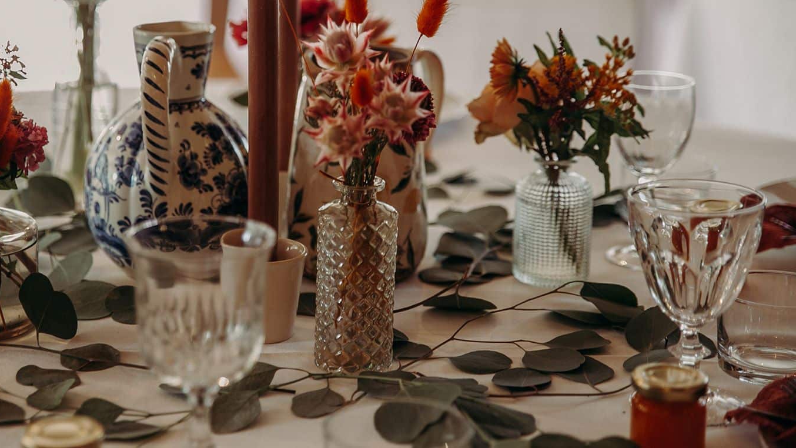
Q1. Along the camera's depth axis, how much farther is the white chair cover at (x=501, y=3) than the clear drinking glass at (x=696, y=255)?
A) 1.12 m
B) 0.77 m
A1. A)

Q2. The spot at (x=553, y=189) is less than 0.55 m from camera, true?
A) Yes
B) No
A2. B)

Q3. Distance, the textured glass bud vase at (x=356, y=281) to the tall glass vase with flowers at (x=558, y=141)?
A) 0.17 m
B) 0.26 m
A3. B)

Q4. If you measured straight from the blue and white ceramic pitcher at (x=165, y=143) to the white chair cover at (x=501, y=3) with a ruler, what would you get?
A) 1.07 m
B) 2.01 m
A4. A)

